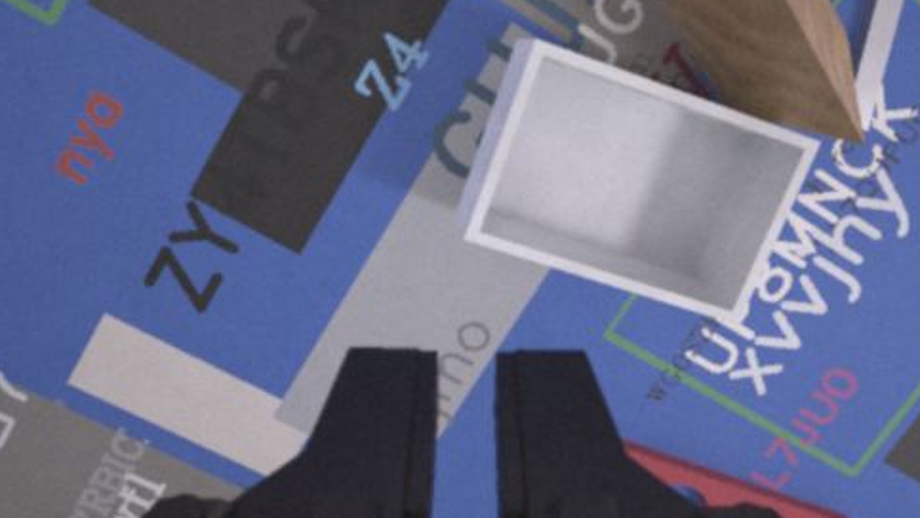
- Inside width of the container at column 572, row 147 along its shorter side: 6.1 centimetres
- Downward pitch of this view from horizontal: 71 degrees
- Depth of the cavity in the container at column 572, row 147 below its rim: 3.5 centimetres
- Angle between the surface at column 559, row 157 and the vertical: 90 degrees
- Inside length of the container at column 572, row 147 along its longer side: 9.5 centimetres
